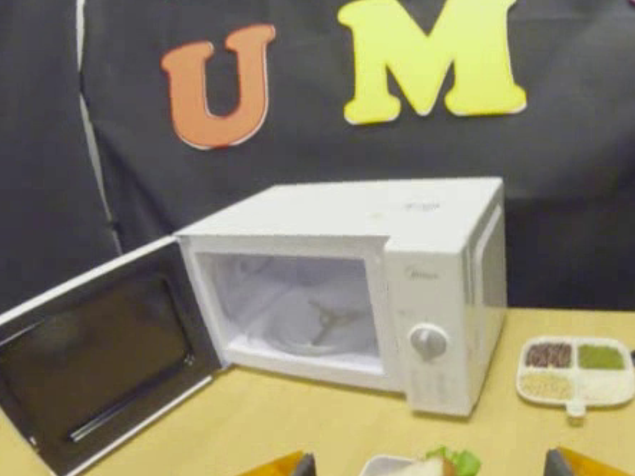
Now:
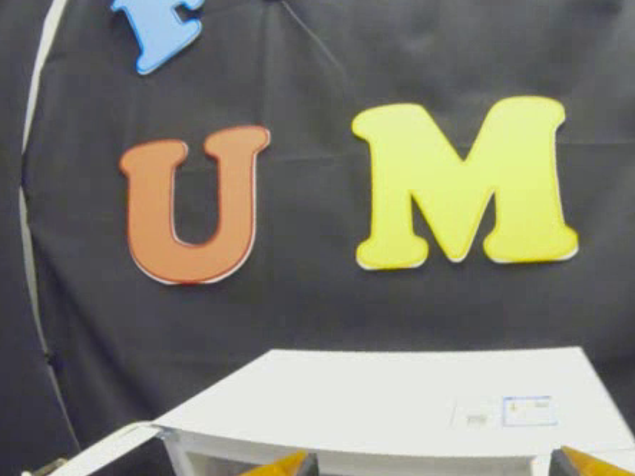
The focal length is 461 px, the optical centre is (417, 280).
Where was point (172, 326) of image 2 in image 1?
[209, 181]
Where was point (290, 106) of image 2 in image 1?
[289, 8]
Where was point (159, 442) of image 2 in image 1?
[176, 245]
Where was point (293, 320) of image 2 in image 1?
[299, 167]
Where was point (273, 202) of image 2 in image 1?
[280, 80]
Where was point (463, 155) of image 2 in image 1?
[427, 32]
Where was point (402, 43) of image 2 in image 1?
out of view
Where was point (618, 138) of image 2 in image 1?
[566, 14]
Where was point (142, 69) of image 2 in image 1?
out of view
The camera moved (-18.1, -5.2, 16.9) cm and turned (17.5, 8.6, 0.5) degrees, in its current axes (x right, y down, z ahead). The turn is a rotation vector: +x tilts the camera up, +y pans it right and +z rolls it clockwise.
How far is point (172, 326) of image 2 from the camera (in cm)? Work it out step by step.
Match in image 1: (209, 181)
Lens distortion: too large to triangulate
Estimated depth ≈ 78.7 cm
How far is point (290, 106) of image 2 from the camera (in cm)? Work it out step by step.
Match in image 1: (289, 8)
Lens distortion: too large to triangulate
Estimated depth ≈ 72.2 cm
